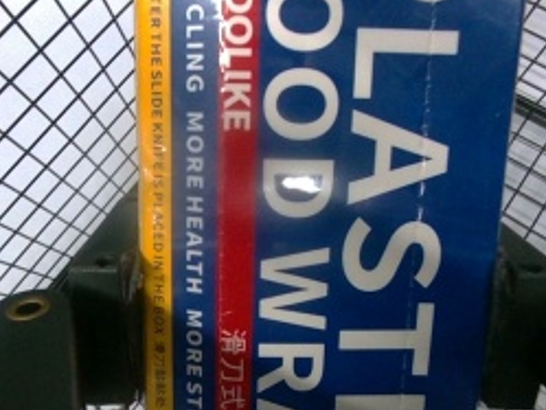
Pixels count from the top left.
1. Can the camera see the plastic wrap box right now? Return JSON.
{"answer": true}
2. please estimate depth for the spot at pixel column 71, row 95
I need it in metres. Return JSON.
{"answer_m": 0.237}
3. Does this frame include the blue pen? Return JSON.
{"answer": false}
